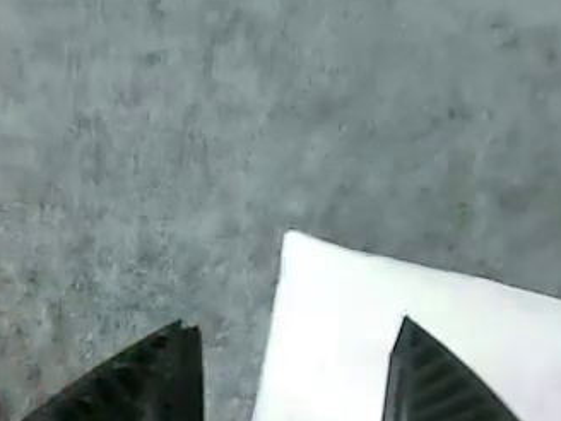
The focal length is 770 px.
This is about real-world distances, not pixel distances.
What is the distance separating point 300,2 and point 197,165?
0.048 m

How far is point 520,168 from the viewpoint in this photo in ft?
0.672

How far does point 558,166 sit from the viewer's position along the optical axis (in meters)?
0.206

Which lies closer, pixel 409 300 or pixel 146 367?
pixel 146 367

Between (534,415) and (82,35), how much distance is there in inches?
5.63

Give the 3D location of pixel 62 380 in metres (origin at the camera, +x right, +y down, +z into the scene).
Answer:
(-0.054, 0.042, 0.188)

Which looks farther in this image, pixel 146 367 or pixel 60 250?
pixel 60 250

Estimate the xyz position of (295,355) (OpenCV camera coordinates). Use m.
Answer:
(0.004, 0.035, 0.188)

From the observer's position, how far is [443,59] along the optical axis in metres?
0.203

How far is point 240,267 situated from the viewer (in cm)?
19.5

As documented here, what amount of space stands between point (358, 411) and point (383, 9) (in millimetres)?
100

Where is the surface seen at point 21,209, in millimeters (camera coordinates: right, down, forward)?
(-63, 0, 188)

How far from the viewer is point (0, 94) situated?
188 mm

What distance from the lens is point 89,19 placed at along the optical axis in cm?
19.1

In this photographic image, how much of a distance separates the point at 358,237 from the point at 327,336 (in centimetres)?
2.7

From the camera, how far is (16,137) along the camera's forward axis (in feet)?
0.618

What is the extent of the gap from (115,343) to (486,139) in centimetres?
10.8

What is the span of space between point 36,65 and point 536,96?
127 mm

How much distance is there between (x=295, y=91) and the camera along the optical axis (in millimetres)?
197

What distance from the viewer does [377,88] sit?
200mm
